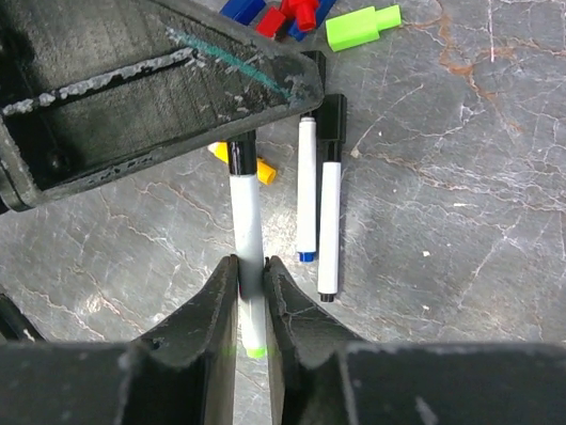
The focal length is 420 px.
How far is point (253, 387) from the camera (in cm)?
23.8
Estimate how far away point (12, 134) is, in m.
0.098
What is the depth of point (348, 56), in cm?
21.1
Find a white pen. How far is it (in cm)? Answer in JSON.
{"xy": [333, 109], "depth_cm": 20.3}
